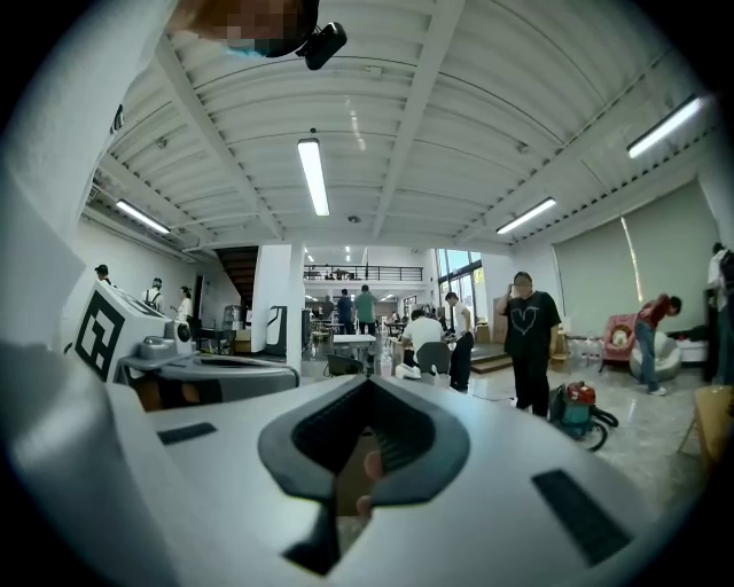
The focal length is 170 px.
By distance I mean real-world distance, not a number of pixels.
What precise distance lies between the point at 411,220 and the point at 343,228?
3.995ft

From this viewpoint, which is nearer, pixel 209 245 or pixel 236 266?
pixel 209 245

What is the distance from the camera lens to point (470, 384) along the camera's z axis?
221.8 cm

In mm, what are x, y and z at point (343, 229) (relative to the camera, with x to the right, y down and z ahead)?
(-451, -1149, 3086)

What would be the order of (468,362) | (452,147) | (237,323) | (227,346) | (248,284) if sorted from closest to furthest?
(452,147) → (468,362) → (227,346) → (237,323) → (248,284)

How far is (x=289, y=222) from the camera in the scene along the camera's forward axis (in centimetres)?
274.4

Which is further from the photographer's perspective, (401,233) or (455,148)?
(401,233)

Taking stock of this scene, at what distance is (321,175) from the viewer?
1478 mm

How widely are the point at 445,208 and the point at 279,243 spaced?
2.93 m

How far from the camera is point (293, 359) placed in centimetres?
273.6

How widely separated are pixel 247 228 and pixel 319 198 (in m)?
1.94

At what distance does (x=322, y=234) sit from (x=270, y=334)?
87.22 inches

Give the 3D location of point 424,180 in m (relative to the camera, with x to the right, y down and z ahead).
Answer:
(0.704, -1.370, 1.859)

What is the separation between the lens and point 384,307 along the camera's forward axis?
4.63 metres

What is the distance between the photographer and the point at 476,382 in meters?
2.27

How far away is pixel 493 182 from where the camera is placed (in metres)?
1.72

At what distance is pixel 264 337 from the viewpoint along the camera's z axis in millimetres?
3087

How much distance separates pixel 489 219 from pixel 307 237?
125.30 inches

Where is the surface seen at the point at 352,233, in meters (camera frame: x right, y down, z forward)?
(-0.283, -1.093, 3.130)

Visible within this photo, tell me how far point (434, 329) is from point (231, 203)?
3383 mm

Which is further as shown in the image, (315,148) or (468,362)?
(468,362)

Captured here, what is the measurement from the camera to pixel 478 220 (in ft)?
8.44

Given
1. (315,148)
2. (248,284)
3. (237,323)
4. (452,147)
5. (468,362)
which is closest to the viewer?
(315,148)
